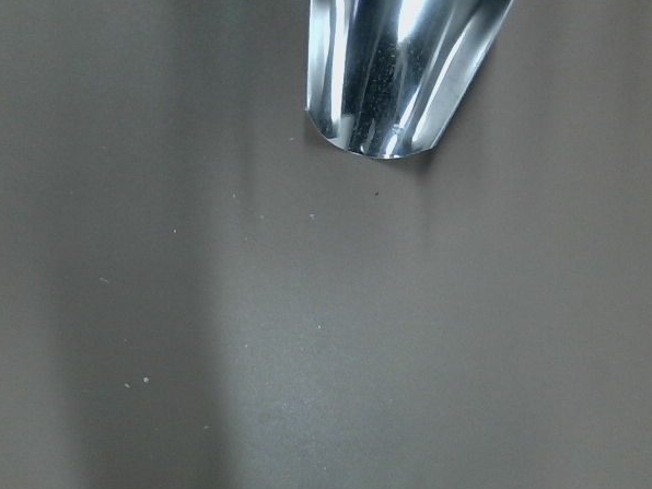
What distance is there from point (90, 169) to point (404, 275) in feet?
0.594

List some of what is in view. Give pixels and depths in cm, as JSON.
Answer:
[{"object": "metal scoop", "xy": [407, 63], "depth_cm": 25.3}]

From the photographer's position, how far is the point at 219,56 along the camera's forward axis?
267 mm

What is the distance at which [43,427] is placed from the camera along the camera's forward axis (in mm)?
289

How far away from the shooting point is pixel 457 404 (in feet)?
0.990

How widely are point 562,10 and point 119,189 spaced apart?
10.15 inches

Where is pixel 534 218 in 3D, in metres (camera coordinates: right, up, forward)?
(0.119, 0.015, 0.288)

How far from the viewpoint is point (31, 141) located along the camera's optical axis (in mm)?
267

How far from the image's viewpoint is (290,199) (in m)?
0.279

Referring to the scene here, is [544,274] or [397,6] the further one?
[544,274]

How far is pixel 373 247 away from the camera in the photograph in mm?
286

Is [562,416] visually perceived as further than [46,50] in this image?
Yes

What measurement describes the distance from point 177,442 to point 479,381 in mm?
182

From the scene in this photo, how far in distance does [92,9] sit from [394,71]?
0.158m

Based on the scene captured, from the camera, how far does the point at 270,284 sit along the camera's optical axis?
28.5 cm

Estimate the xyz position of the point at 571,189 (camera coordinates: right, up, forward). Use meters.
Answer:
(0.139, 0.031, 0.287)

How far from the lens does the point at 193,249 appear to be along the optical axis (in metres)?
0.280
